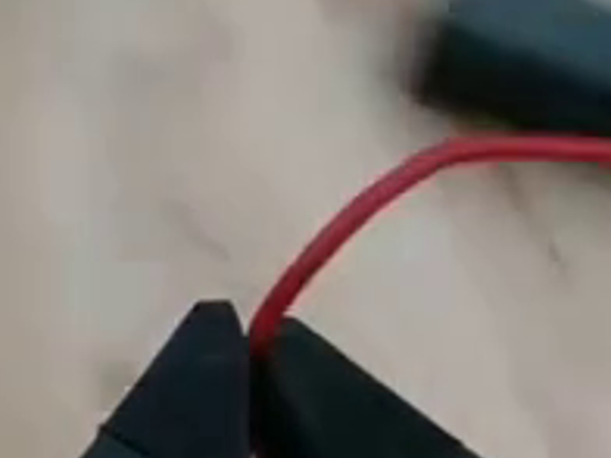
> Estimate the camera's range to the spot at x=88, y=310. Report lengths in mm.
307 millimetres.
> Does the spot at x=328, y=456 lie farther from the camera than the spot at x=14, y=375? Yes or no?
No.
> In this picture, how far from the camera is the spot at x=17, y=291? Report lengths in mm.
304 millimetres.
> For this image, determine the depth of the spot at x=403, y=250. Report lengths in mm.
370 millimetres.
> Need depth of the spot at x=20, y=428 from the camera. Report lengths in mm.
271 millimetres.
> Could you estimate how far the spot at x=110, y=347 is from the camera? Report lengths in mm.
300 millimetres.
